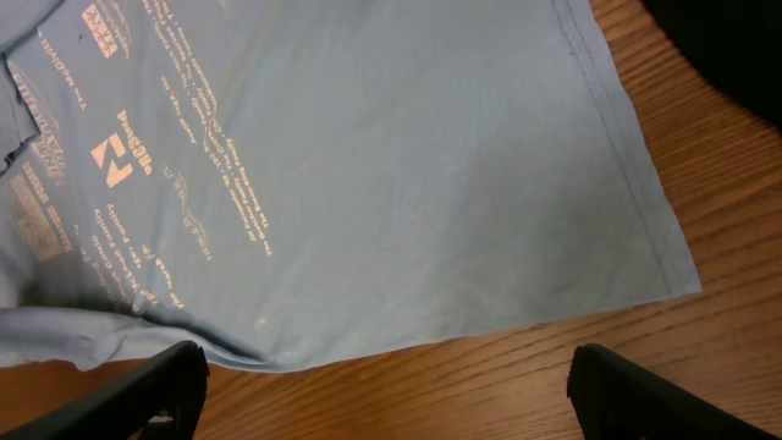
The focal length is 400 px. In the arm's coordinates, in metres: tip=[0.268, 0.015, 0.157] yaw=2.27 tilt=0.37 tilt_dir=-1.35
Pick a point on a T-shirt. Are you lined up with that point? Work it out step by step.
T-shirt: at (326, 181)
Where the gripper would land: (476, 210)
Offset right in the image ≈ -0.105 m
Offset up in the image ≈ 0.011 m
Image right, in the arm's axes = (cos(yaw), sin(yaw)) = (cos(2.27), sin(2.27)) = (-0.644, 0.765)
Image up, in the arm's axes = (-sin(yaw), cos(yaw)) = (-0.765, -0.644)
Move = offset right · image right + offset up · image up = -0.105 · (-0.644, 0.765) + 0.011 · (-0.765, -0.644) = (0.059, -0.087) m
Target = tip + move = (0.268, 0.015) + (0.059, -0.087) = (0.327, -0.072) m
Distance to move = √(0.059² + (-0.087)²) = 0.105 m
Lined up (within 0.02 m)? 0.105 ≥ 0.02, so no
